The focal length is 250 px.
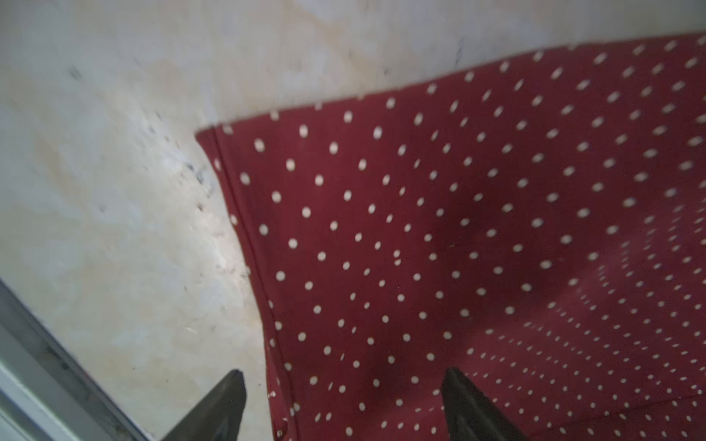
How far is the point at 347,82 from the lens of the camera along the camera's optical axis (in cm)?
10.8

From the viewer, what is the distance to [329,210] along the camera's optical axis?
109mm

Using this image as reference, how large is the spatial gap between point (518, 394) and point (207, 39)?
227 mm

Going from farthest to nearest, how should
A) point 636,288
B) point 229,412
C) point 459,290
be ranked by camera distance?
point 636,288, point 459,290, point 229,412

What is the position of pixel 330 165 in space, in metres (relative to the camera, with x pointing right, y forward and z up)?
(-0.010, 0.106, 0.022)

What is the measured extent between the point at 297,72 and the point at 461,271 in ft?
0.365

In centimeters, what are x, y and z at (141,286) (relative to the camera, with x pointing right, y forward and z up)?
(-10.0, 11.4, -2.9)

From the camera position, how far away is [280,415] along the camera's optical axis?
125 millimetres

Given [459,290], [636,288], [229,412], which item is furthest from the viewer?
[636,288]

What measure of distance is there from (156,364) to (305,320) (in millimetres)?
82

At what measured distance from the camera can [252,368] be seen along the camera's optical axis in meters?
0.132

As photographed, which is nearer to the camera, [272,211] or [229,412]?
[229,412]

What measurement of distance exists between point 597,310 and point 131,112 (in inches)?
9.64

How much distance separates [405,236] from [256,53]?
0.316ft

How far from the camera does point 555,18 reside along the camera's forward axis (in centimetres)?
11.5

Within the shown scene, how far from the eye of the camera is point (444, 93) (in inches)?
4.31

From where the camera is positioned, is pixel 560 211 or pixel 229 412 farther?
pixel 560 211

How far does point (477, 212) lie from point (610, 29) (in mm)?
101

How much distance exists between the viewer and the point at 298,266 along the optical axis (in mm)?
111

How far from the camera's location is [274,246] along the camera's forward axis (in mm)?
108

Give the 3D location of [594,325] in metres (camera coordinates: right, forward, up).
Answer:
(0.139, 0.143, -0.056)

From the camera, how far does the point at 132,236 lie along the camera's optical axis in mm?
108
